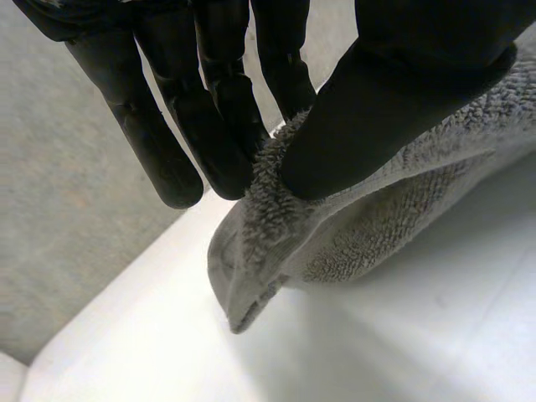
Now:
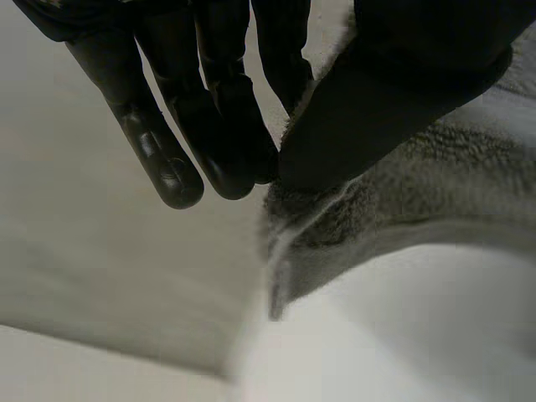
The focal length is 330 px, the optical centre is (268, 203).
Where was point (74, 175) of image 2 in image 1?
out of view
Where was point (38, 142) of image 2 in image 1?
out of view
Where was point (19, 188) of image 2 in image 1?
out of view
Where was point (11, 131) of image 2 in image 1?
out of view
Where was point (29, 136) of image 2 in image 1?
out of view
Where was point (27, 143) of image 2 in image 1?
out of view
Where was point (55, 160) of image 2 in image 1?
out of view
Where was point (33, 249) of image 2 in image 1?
out of view
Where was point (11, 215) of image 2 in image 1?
out of view
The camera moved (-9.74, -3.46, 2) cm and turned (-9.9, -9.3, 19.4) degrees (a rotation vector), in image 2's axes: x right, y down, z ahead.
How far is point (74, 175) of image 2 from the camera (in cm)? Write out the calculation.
Same point in image 1: out of view, so can't triangulate
Estimated depth ~ 49.9 cm
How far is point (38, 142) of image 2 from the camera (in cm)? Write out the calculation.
Same point in image 1: out of view, so can't triangulate
Estimated depth ~ 47.5 cm
